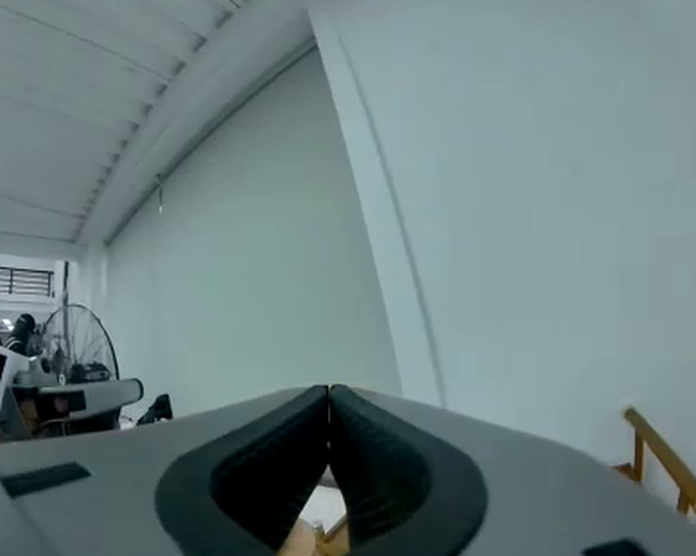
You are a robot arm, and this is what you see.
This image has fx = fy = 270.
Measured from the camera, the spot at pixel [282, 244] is 1124 millimeters away.
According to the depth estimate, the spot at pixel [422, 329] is 687 millimeters from the camera.
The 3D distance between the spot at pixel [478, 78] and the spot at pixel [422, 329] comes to 721 millimeters.
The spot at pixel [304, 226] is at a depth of 1073 millimeters.
